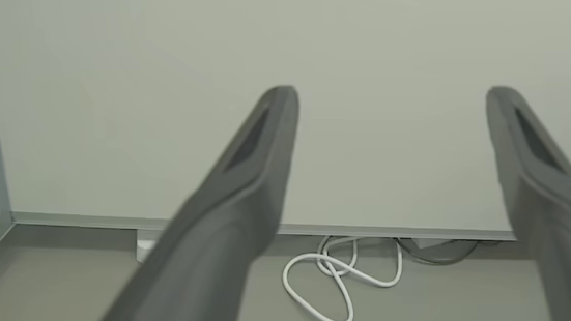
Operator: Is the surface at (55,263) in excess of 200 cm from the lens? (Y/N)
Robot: N
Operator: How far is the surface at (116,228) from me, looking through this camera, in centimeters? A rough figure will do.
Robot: 88
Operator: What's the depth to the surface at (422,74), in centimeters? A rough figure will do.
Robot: 70
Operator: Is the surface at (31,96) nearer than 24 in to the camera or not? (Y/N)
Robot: N
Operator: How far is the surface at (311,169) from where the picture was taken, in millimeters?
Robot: 802
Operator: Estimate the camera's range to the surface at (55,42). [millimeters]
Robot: 728
